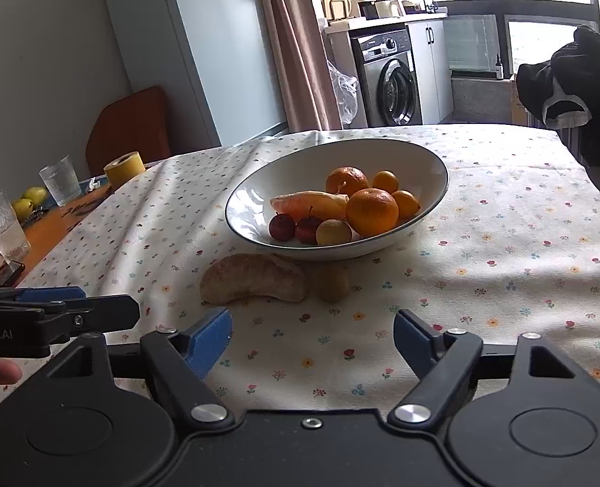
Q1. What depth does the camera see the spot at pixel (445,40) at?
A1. 215.5 centimeters

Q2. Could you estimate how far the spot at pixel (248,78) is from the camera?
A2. 111.1 centimeters

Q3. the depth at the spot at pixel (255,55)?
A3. 110.4 centimeters

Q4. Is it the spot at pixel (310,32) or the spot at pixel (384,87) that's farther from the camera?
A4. the spot at pixel (384,87)

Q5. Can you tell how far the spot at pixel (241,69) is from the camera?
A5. 107.9 centimeters

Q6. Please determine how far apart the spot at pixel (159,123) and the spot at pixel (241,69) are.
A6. 34.1 centimeters

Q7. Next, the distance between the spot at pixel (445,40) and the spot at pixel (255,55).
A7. 186.9 centimeters

